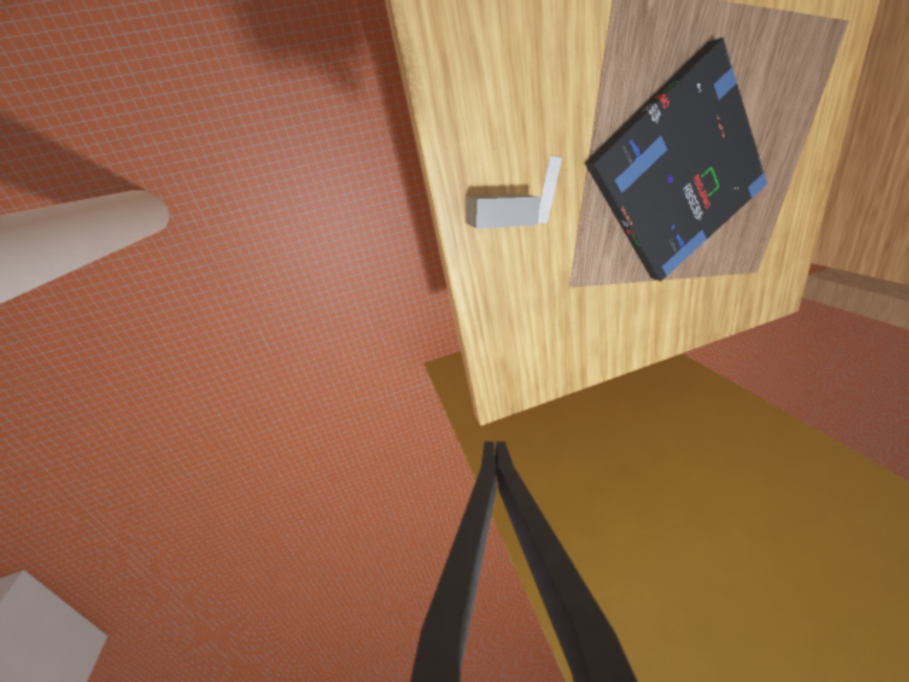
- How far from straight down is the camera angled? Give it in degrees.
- About 30°
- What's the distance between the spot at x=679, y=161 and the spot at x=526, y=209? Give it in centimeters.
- About 21.2 cm
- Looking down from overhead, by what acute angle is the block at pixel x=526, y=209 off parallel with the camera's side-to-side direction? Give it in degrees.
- About 0°
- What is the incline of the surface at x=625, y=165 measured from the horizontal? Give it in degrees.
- About 0°
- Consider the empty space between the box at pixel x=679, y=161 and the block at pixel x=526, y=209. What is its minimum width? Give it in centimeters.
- About 7.9 cm
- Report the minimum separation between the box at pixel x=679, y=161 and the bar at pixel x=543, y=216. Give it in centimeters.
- About 3.1 cm
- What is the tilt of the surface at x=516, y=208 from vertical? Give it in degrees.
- About 90°
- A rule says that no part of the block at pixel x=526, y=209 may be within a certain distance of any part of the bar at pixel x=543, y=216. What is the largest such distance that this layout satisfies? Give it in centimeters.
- About 1.7 cm
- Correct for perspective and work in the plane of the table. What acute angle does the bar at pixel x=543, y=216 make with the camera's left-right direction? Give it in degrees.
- About 82°
